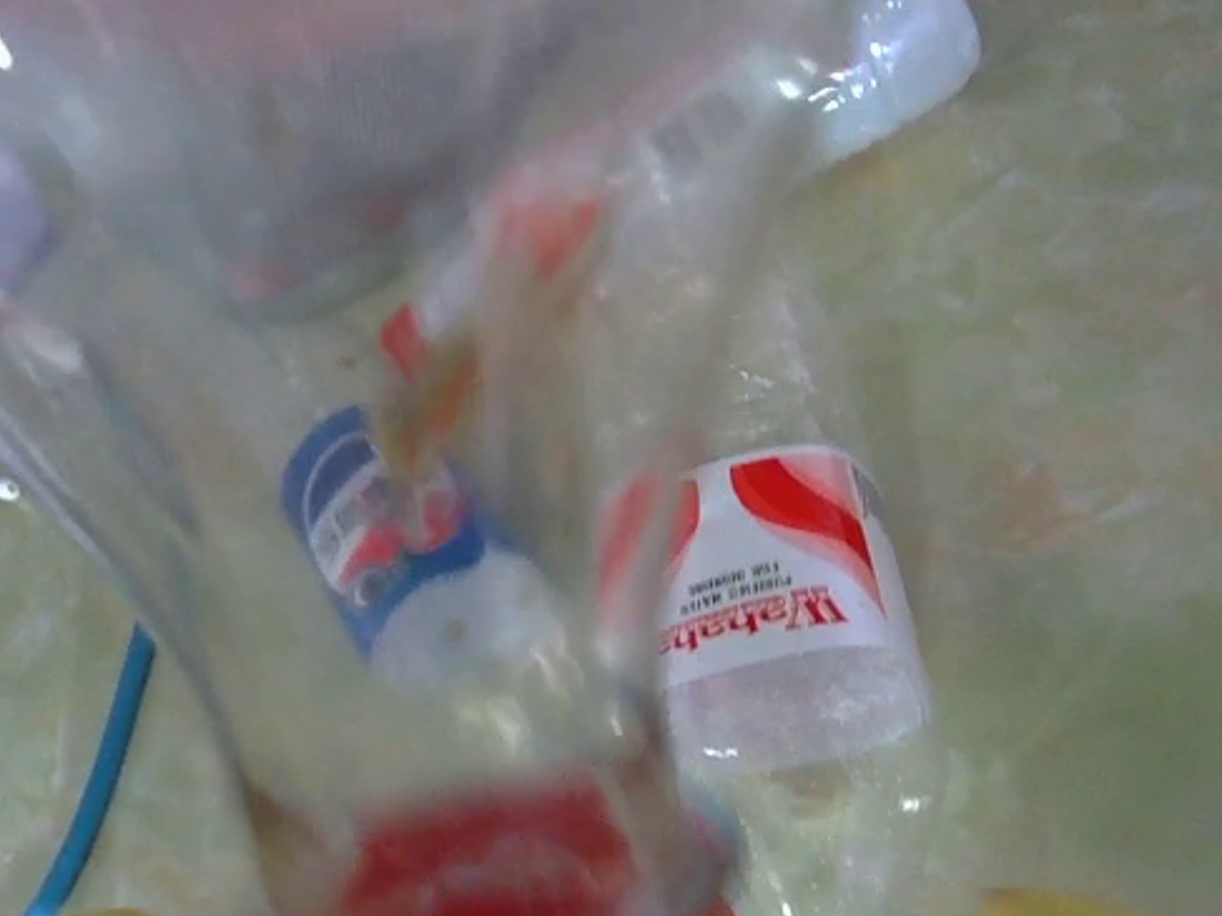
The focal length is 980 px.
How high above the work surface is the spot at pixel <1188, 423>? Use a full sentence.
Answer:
Measured up from the work surface, the spot at pixel <1188, 423> is at 0.0 inches.
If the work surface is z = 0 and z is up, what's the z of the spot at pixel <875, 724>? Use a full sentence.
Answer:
Relative to the work surface, the height of the spot at pixel <875, 724> is 1.9 inches.
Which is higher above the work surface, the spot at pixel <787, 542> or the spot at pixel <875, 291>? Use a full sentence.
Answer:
Of the spot at pixel <787, 542> and the spot at pixel <875, 291>, the spot at pixel <787, 542> is higher.
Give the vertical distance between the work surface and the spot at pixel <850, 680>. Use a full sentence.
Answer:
Measured up from the work surface, the spot at pixel <850, 680> is at 2.2 inches.
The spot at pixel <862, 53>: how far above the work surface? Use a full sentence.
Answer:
The spot at pixel <862, 53> is 2.0 inches above the work surface.
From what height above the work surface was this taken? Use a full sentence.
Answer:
The lens's height over the work surface is 9.1 inches.
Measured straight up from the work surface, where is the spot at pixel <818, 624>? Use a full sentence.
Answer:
Measured up from the work surface, the spot at pixel <818, 624> is at 2.4 inches.
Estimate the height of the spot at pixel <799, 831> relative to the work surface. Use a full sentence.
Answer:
Measured up from the work surface, the spot at pixel <799, 831> is at 1.8 inches.
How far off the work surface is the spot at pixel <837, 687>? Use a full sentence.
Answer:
Relative to the work surface, the height of the spot at pixel <837, 687> is 2.2 inches.
